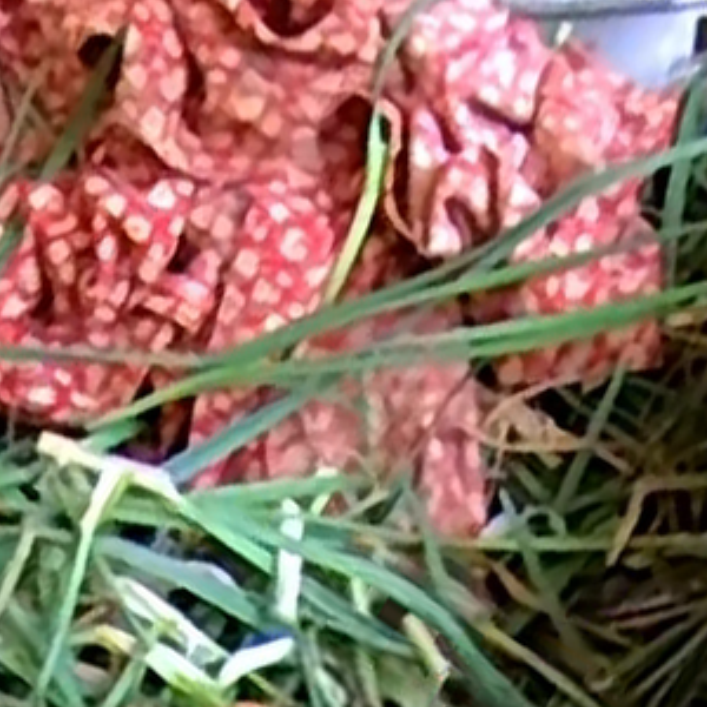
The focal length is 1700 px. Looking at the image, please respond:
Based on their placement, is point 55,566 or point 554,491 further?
point 554,491

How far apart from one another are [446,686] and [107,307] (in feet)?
0.705

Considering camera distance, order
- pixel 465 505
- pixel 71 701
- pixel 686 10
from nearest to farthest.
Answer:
pixel 71 701
pixel 465 505
pixel 686 10

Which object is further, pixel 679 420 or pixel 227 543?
pixel 679 420

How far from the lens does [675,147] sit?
727 millimetres

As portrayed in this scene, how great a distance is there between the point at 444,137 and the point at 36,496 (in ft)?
0.743

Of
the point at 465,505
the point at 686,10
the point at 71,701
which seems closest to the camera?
the point at 71,701

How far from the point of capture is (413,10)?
754 millimetres

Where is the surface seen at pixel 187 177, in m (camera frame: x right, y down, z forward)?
(-0.069, -0.073, 0.720)

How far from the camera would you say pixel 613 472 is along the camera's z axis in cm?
70.2

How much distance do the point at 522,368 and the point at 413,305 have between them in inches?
2.07

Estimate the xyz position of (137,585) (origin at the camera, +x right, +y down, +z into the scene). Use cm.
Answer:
(-7.9, 8.5, 62.1)

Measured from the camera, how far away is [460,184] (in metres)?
0.692

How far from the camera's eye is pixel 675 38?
2.976 ft

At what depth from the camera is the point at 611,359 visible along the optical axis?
710 millimetres

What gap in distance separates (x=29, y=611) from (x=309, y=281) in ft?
0.595

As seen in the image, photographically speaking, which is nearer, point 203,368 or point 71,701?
point 71,701

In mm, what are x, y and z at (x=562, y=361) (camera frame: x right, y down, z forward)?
(87, 4, 713)

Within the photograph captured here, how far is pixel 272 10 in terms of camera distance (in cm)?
71.7

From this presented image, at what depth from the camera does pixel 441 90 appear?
0.720 metres

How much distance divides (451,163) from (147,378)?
0.511 ft

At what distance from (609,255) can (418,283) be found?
0.081 metres

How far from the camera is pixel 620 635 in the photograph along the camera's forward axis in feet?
2.295
